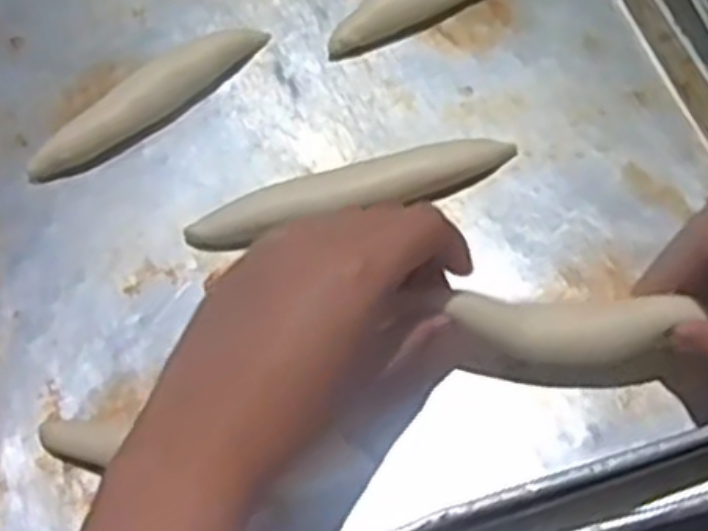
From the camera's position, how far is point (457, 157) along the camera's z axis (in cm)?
47.2

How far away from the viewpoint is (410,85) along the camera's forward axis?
1.669 feet

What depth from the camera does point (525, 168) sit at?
0.48m

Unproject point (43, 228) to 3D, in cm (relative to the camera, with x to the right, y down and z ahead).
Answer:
(-15.1, -1.9, 48.1)

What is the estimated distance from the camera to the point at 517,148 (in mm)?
484

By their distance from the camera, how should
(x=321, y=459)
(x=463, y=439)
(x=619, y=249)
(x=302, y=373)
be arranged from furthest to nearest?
(x=463, y=439) → (x=619, y=249) → (x=321, y=459) → (x=302, y=373)

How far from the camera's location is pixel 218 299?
359 millimetres

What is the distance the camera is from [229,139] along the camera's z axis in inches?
19.60

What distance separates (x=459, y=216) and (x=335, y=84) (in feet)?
0.34

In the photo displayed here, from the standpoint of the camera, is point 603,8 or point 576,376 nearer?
point 576,376

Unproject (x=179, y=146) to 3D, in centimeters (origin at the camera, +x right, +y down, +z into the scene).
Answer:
(-8.9, -6.1, 50.0)

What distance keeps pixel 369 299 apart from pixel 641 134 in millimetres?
209

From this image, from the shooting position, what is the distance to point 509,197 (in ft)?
1.55

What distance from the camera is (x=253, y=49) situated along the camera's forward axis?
1.703 feet

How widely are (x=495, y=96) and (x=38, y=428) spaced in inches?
10.63

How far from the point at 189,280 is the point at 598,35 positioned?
0.830ft

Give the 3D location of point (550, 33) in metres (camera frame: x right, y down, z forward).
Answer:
(0.107, -0.126, 0.516)

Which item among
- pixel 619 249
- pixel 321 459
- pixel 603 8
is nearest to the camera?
pixel 321 459

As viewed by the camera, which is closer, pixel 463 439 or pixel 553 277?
pixel 553 277

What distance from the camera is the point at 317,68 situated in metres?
0.52

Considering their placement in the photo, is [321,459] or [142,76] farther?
[142,76]

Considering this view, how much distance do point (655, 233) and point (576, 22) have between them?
0.13 metres

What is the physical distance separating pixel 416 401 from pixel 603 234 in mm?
122
